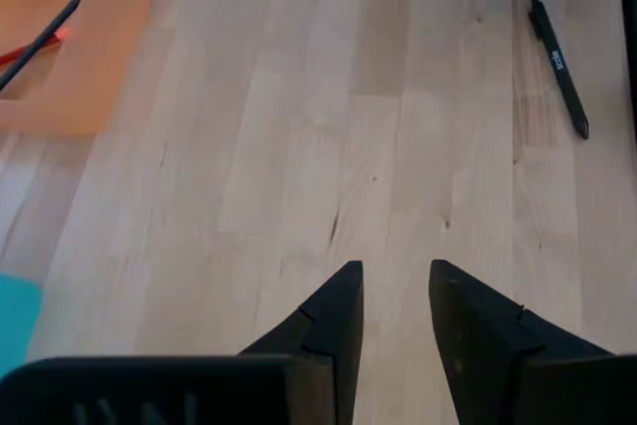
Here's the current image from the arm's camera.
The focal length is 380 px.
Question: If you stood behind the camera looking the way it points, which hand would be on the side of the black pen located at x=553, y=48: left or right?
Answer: Right

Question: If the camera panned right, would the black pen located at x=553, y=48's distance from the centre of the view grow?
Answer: No

